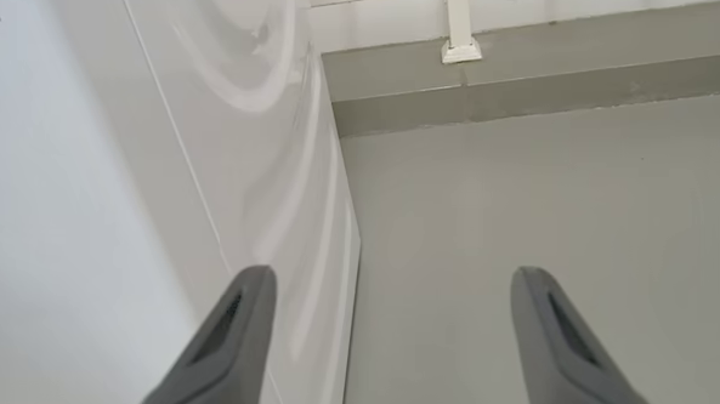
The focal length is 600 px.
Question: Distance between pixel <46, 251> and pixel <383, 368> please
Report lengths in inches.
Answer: 16.3

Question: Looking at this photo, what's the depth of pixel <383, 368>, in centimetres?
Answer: 61.5

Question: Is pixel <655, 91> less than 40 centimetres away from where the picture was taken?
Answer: nope

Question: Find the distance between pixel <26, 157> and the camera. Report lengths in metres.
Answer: 0.236

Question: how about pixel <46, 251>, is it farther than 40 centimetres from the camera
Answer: nope

